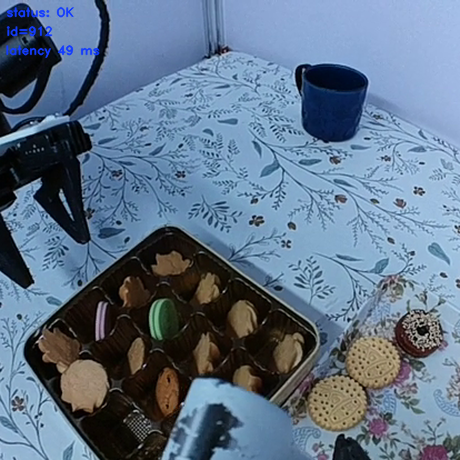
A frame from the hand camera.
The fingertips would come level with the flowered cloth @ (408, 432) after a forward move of 12.8 cm.
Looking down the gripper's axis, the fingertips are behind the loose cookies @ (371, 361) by 17.7 cm.
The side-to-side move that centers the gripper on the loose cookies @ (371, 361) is 8.9 cm to the right.
